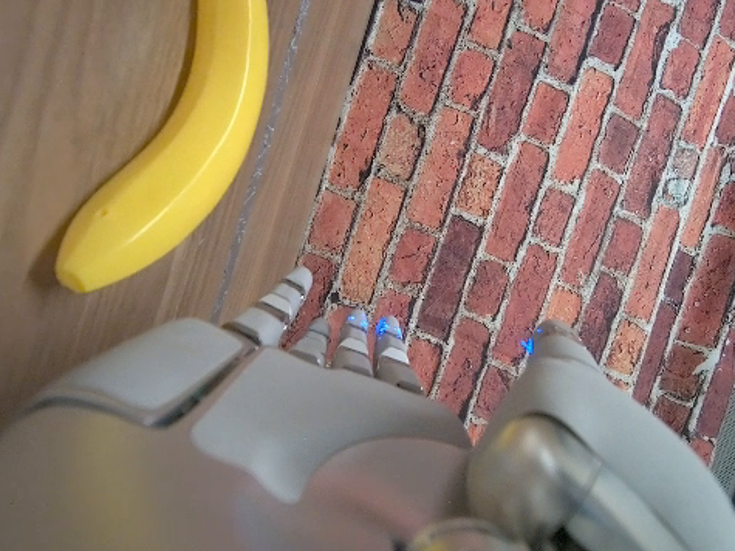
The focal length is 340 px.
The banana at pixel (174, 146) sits 157 millimeters from the camera.
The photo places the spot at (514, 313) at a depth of 561 millimeters.
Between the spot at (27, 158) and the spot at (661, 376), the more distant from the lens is the spot at (661, 376).
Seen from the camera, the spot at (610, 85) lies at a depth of 564 millimeters.
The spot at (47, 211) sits 129 millimeters from the camera.
